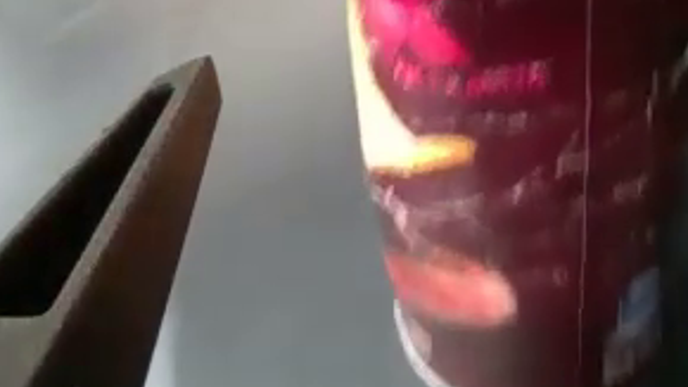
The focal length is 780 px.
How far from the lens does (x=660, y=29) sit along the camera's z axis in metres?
0.091

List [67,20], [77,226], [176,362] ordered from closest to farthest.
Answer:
[77,226]
[176,362]
[67,20]

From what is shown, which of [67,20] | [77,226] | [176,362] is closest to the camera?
[77,226]

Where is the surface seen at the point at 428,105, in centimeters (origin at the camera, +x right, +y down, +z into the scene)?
(1.1, -1.2, 10.4)

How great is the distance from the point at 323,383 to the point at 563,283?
0.083 metres

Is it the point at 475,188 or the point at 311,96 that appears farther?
the point at 311,96

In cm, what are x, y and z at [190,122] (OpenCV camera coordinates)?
(-2.1, -1.0, 11.4)

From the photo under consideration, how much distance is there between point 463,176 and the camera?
112mm

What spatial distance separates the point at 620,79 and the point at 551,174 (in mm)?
18

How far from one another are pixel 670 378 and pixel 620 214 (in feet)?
0.241

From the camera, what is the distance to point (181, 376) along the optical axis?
20.4 centimetres

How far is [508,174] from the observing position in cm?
10.9

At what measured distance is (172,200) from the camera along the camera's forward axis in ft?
0.356

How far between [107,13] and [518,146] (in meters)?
0.235

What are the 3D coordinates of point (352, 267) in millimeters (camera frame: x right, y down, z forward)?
(3, 19, 210)

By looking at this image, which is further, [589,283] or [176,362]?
[176,362]

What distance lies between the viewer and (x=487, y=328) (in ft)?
0.465

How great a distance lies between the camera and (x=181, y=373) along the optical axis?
0.670ft

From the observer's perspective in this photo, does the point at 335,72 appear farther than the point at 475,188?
Yes

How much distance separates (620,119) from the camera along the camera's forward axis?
100 millimetres

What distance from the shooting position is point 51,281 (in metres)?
0.091

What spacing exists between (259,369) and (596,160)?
0.119 m

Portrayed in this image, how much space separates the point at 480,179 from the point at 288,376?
0.102 m
